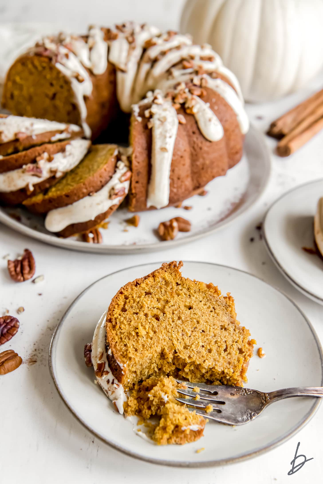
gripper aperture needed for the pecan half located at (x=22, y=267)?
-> 22 mm.
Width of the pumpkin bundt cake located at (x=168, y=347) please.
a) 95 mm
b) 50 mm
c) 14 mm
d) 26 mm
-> a)
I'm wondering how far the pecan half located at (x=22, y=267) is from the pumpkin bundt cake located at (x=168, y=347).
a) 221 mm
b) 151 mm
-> b)
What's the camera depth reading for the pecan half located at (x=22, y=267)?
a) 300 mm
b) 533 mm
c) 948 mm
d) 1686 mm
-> b)
